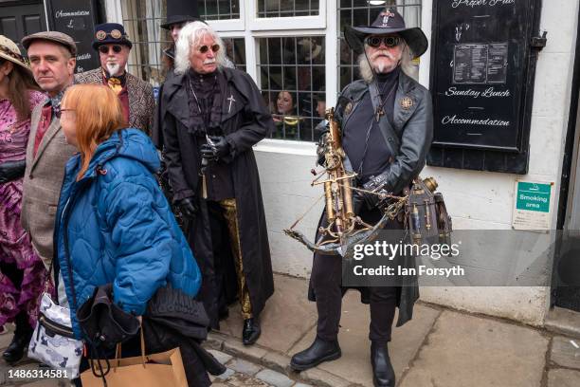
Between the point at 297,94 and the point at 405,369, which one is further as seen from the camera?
the point at 297,94

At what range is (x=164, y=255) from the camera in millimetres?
2023

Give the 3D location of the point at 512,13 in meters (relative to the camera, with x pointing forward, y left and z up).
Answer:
(3.09, -1.32, 1.07)

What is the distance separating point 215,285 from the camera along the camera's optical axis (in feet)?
11.9

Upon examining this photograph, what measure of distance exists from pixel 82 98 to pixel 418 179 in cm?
175

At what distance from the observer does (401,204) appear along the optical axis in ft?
8.80

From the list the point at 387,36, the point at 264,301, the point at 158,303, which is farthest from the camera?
the point at 264,301

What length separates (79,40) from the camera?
5109 mm

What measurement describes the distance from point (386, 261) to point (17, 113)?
2438mm

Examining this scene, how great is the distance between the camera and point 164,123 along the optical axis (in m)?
3.38

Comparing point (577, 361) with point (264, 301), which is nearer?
point (577, 361)

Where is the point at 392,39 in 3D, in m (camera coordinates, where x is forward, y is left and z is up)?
(2.79, -0.55, 0.83)

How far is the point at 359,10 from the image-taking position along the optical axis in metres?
3.83

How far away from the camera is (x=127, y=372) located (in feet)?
6.85

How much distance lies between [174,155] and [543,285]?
259 cm

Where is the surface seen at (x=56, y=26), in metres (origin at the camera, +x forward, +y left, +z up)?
(5.21, 2.34, 1.68)

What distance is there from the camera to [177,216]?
3.49 m

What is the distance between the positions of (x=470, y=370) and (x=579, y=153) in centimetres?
159

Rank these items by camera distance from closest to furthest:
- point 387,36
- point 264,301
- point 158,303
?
point 158,303 → point 387,36 → point 264,301

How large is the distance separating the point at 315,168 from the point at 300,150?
0.92 feet

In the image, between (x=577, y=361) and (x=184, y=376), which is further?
(x=577, y=361)

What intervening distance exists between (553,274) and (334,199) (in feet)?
6.04

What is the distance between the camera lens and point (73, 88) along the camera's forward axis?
6.99 feet
